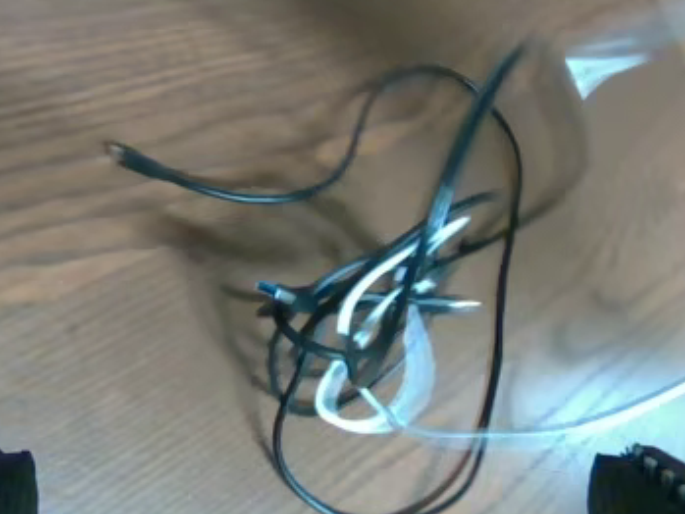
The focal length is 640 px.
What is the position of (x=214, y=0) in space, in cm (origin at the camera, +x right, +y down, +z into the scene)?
(-7.7, -15.5, 38.2)

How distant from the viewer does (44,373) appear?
27.6 centimetres

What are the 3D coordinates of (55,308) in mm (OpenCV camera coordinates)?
(-131, 24, 286)

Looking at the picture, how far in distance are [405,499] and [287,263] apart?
15.9 cm

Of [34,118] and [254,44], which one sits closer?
[34,118]

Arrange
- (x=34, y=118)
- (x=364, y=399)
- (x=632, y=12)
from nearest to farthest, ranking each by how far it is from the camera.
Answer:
(x=34, y=118) → (x=364, y=399) → (x=632, y=12)

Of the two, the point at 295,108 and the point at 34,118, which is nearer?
the point at 34,118

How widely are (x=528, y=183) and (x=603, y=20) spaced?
0.277m

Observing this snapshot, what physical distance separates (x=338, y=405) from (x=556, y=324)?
0.754ft

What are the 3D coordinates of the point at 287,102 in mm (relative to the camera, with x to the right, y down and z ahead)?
(-35, -96, 398)

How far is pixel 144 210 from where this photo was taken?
0.323 meters

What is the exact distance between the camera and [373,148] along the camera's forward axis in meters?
0.436

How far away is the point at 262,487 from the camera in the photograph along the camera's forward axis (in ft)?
1.080

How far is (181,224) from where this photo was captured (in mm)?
334

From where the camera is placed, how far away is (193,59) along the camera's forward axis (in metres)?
0.362

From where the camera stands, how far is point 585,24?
26.24 inches

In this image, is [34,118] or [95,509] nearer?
[95,509]

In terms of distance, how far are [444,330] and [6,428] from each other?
27.5cm

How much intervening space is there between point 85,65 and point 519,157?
354mm

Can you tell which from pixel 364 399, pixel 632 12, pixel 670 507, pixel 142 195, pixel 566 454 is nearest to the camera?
pixel 670 507

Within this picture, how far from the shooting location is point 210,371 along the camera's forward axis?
0.326m

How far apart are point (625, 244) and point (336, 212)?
345 millimetres

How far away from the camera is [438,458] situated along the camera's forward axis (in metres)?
0.408
